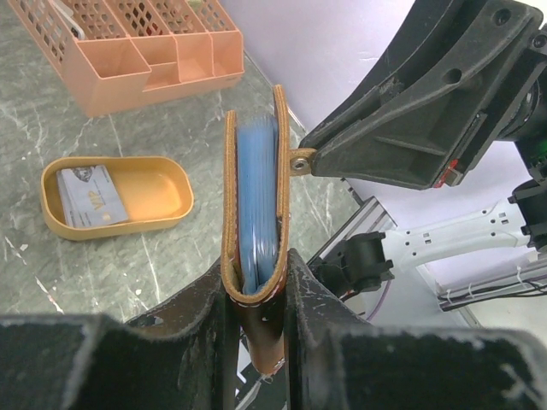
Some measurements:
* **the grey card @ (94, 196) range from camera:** 483mm.
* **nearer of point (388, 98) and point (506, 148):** Point (388, 98).
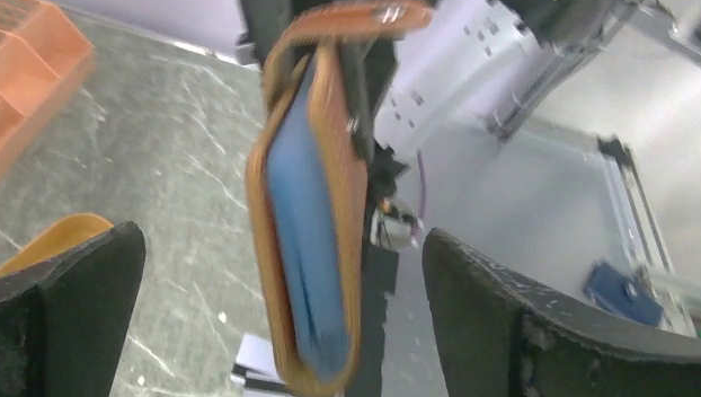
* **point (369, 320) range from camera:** 604mm.
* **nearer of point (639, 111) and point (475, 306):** Point (475, 306).
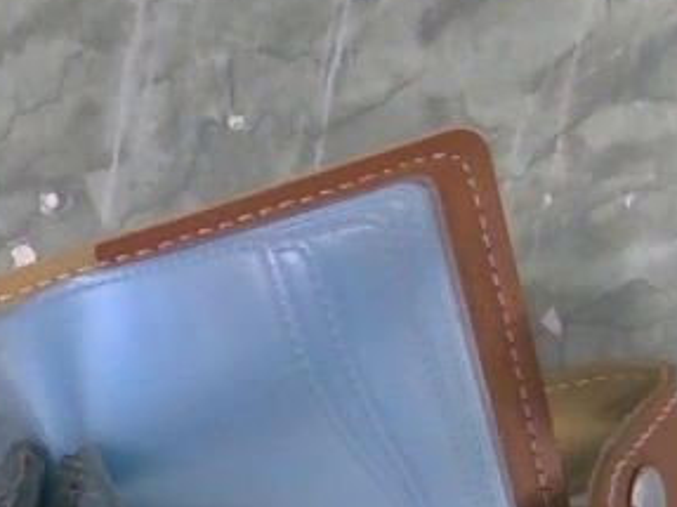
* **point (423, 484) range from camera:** 148mm.
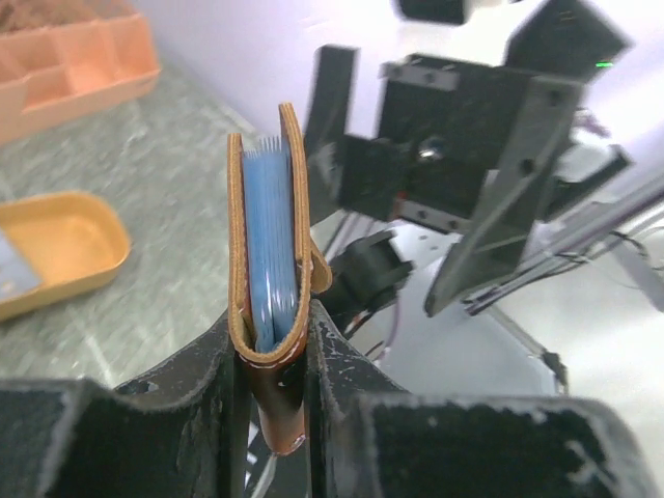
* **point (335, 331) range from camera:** 111mm.
